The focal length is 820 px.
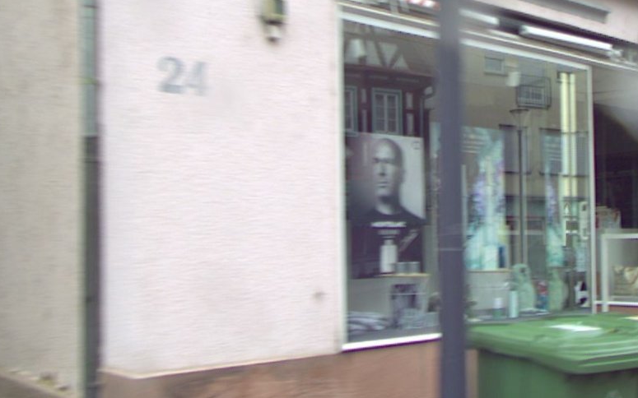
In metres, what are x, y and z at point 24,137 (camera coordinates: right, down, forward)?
(-2.14, -0.43, 5.98)

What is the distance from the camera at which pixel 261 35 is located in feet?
16.8

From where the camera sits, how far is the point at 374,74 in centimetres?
905

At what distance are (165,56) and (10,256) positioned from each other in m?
2.47

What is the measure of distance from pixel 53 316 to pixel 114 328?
1.01 meters

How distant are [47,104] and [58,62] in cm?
33

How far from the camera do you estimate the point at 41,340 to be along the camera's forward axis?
5.67 m

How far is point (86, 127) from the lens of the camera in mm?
4822

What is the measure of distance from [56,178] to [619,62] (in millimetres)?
4992

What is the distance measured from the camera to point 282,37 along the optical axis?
5.19 metres

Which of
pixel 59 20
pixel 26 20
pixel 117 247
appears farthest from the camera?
pixel 26 20

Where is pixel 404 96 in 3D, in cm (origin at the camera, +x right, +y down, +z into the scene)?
(104, -119, 992)

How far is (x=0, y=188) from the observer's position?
645 centimetres

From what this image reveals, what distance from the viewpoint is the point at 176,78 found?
185 inches

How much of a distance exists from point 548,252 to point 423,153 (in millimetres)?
1593

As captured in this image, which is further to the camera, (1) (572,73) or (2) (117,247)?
(1) (572,73)

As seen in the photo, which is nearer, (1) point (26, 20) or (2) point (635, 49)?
(1) point (26, 20)

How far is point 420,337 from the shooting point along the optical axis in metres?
5.72

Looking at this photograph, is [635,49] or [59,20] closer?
[59,20]

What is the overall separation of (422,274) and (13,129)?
3.58m

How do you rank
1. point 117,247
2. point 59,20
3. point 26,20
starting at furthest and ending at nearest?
point 26,20 → point 59,20 → point 117,247

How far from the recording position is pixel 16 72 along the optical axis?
20.0 ft

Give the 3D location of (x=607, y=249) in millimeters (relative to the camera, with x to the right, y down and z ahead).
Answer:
(3018, 514, 8543)
